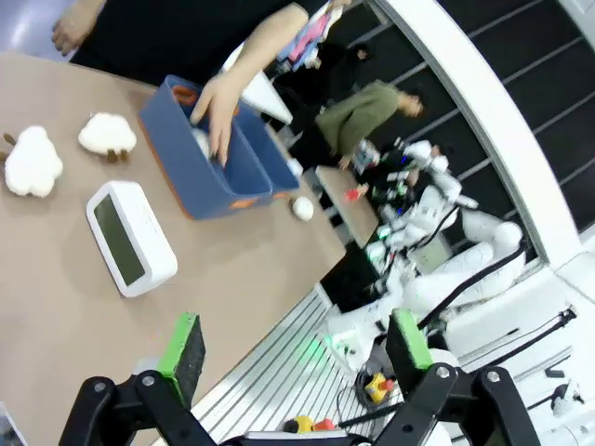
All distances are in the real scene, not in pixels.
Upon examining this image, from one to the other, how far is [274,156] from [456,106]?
125.98 inches

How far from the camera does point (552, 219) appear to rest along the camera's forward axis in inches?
118.03

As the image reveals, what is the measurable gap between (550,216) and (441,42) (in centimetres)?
227.6

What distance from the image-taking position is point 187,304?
0.453m

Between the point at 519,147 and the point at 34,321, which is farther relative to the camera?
the point at 519,147

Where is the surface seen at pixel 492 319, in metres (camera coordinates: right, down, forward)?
(1.984, 0.928, 2.949)

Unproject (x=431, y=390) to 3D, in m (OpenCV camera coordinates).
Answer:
(0.040, 0.049, 0.087)

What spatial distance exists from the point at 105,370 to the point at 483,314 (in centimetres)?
367.0

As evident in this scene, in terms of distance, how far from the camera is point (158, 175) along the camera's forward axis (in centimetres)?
54.4

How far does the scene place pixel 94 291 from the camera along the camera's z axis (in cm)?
33.3

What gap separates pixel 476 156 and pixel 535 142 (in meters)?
0.732

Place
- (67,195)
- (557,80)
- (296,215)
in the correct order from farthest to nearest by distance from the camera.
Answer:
(557,80) > (296,215) > (67,195)

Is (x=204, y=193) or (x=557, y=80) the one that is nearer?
(x=204, y=193)

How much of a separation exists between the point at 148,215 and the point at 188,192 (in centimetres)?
17.9

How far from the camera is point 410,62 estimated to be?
3333 mm

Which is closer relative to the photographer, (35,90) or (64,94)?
(35,90)

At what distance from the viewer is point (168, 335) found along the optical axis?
1.295 ft

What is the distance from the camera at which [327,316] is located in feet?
3.681

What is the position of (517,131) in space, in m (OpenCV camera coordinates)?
(2.374, -1.042, 2.990)

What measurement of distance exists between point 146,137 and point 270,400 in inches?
23.85

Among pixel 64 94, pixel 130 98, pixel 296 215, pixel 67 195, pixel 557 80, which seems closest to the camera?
pixel 67 195

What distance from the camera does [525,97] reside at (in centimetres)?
283.1

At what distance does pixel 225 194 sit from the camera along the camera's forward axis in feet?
1.759
